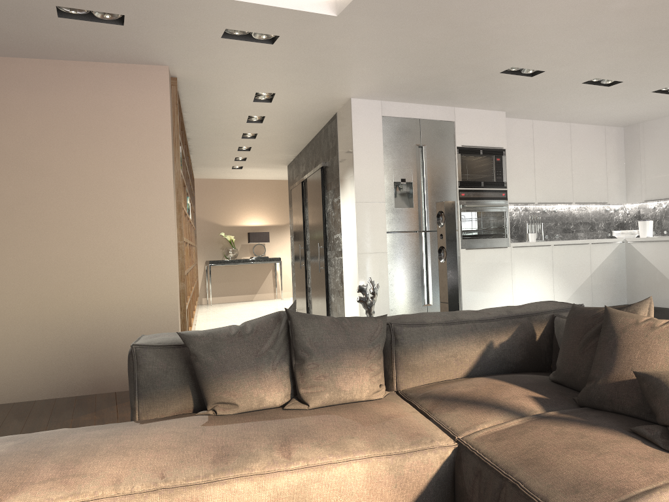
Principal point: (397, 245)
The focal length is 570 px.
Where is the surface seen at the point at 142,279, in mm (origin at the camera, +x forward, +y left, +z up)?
(4425, 1963, -263)

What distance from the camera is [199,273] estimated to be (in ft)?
37.3

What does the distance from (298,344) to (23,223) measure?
3.10 meters

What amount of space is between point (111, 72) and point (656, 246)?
6.07 m

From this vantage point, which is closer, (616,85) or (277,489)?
(277,489)

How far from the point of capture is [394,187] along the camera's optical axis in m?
6.04

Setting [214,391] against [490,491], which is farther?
[214,391]

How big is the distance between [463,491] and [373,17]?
9.72 feet

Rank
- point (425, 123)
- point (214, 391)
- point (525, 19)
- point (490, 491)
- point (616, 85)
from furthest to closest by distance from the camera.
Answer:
1. point (425, 123)
2. point (616, 85)
3. point (525, 19)
4. point (214, 391)
5. point (490, 491)

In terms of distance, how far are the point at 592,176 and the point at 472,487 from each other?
21.1 feet

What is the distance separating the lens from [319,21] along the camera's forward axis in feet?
12.3

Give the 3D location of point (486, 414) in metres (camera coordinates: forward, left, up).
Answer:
(2.04, -0.31, -0.60)

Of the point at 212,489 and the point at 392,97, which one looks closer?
the point at 212,489

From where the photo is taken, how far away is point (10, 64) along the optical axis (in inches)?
164

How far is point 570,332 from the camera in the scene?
7.88 ft

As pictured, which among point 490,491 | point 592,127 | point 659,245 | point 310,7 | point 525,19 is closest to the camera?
point 490,491

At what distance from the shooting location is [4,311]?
13.6ft

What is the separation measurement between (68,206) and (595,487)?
4199 mm

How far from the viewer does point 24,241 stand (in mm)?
4187

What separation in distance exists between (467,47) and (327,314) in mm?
3848

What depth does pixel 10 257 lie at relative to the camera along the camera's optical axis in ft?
13.6

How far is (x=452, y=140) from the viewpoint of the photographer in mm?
6233

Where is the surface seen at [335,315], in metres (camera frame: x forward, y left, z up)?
(6.74, 0.73, -0.82)
